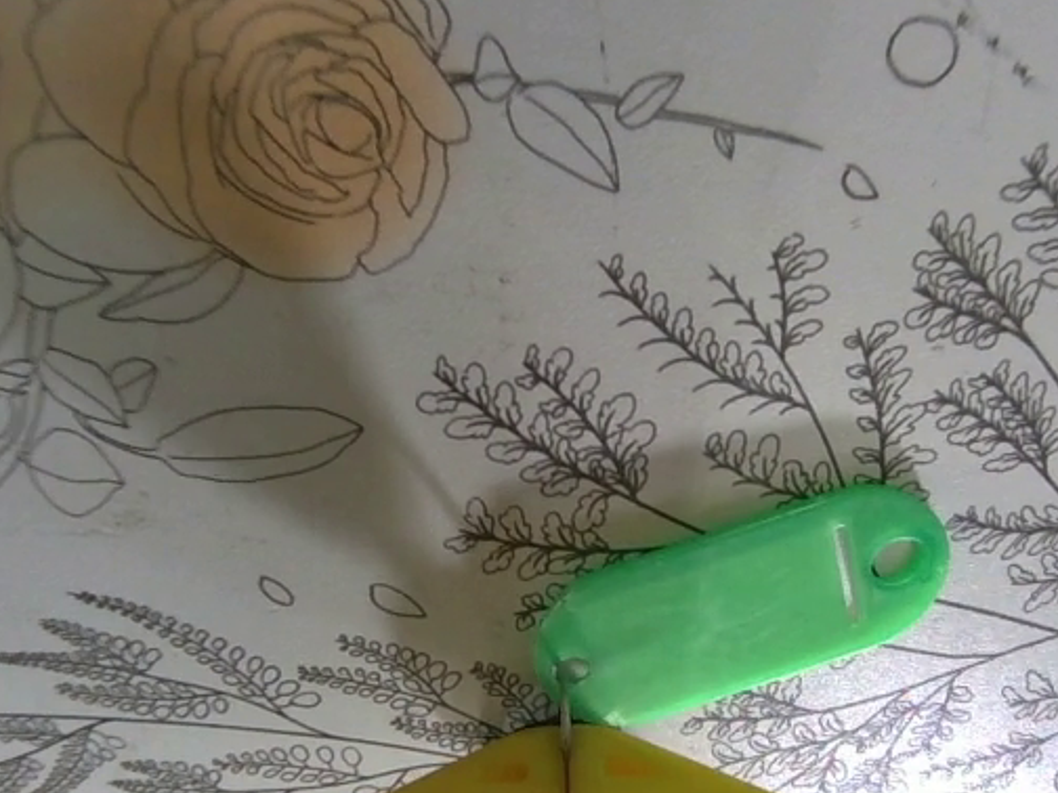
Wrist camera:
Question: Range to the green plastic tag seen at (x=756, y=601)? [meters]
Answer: 0.092 meters

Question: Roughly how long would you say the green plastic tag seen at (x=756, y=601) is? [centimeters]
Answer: 4.9 centimeters

